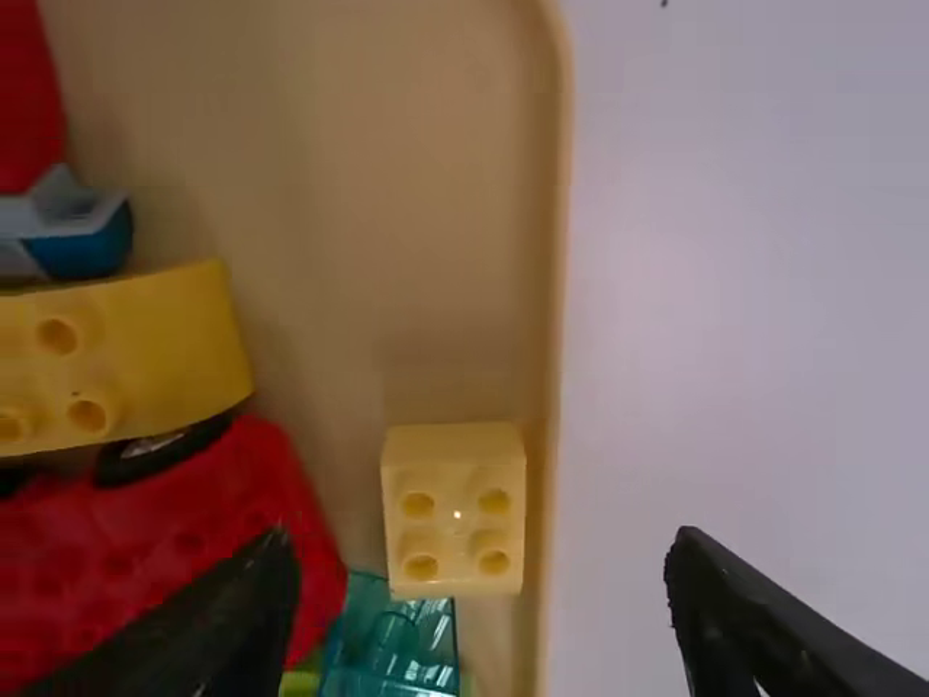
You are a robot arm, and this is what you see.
Depth aside, aligning with the larger yellow block at column 115, row 357 needs a move of 7 cm to the left and 2 cm up.
The side of the gripper that the red wheeled block at column 161, row 552 is on is the left.
The larger yellow block at column 115, row 357 appears at a camera distance of 11 cm.
Measured from the fingertips, the small yellow four-stud block at column 453, row 510 is 3 cm away.
